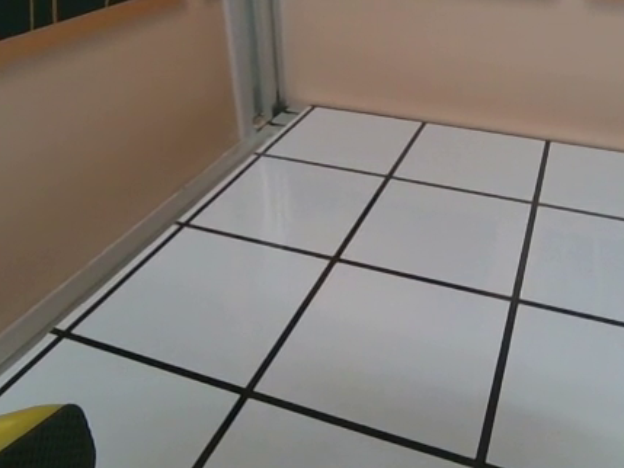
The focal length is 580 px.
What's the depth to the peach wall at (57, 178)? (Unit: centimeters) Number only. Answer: 36.3
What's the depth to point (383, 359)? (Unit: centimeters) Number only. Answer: 26.0
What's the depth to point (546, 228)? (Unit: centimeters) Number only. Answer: 34.0
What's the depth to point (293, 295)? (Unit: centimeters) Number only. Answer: 30.1
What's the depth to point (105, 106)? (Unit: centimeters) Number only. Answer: 39.1
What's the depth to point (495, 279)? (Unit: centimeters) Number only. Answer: 30.3
